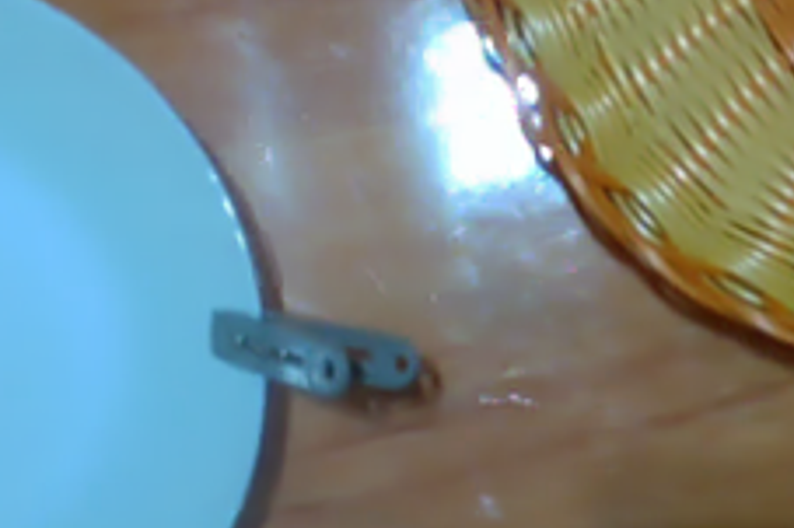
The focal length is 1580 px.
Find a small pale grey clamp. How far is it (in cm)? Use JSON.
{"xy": [316, 354], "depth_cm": 36.3}
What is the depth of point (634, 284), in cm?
41.6
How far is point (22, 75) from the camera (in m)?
0.402
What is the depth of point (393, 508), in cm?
42.0
